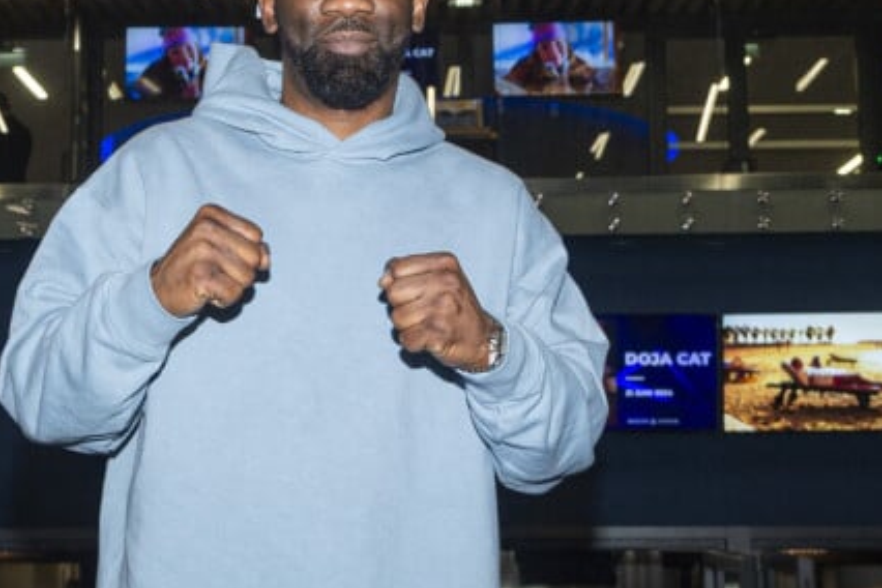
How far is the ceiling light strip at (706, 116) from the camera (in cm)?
1037.9
